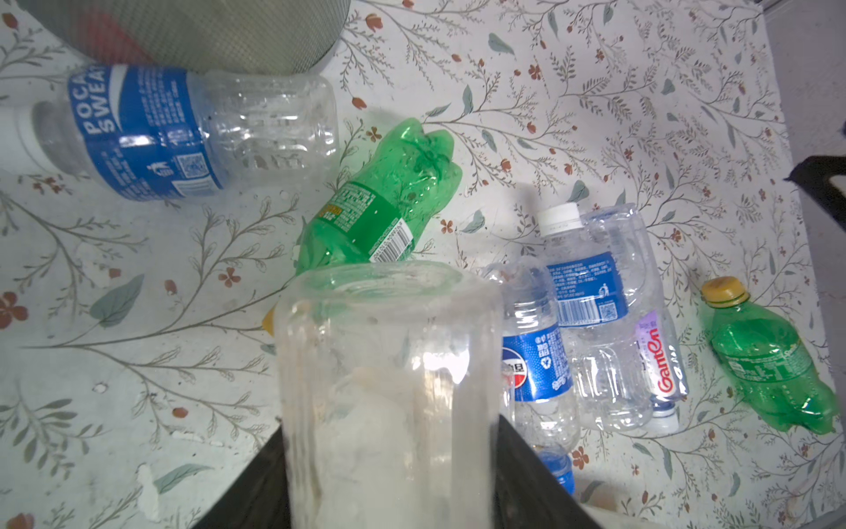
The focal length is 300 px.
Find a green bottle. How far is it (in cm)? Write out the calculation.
Position in the image: (368, 225)
Opposite edges: (348, 181), (416, 241)
Apparent size = sqrt((416 - 348)^2 + (241 - 181)^2) = 91 px
Actual size ≈ 5.3 cm
Depth = focal length * actual size / apparent size = 300 * 5.3 / 91 = 17.5 cm
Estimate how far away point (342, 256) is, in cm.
16.3
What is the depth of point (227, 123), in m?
0.150
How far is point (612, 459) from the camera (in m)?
0.268
